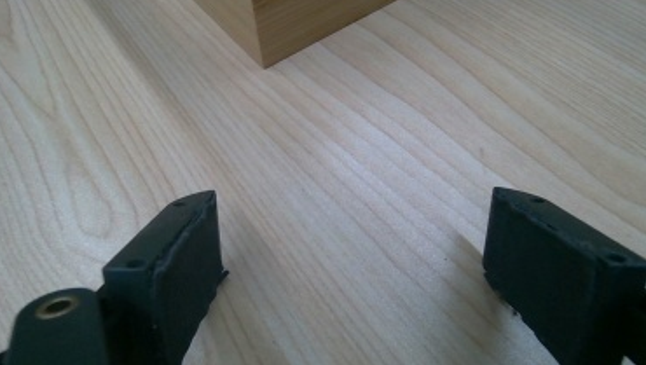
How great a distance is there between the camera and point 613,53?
145 millimetres

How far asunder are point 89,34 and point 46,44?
1.7cm

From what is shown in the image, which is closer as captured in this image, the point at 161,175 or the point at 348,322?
the point at 348,322

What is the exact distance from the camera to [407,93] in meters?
0.134

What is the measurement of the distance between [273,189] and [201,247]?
41 millimetres

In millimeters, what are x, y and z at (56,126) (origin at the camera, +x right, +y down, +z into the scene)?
(-90, -19, 127)

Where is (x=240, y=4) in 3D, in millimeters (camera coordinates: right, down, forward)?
(-27, -59, 125)

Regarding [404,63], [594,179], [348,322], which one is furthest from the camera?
[404,63]

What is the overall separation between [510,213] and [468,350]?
3.7 cm

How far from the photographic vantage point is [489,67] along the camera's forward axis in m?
0.141

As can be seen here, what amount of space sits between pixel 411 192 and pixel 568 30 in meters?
0.103

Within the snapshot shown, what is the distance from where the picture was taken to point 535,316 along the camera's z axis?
0.072 m

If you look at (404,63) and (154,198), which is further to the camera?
(404,63)

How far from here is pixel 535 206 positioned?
3.07 inches

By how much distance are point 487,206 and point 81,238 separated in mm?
118

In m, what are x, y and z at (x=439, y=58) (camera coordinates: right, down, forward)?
(0.044, -0.047, 0.143)

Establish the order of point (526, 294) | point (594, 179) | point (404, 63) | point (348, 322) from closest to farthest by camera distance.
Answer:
1. point (526, 294)
2. point (348, 322)
3. point (594, 179)
4. point (404, 63)

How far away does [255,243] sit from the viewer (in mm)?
106

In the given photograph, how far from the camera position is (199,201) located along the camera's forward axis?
8.2 cm

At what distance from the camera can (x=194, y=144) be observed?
0.123 m

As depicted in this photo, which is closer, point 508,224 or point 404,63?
point 508,224

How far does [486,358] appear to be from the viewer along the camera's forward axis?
91mm

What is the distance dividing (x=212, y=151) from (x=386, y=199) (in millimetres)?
57
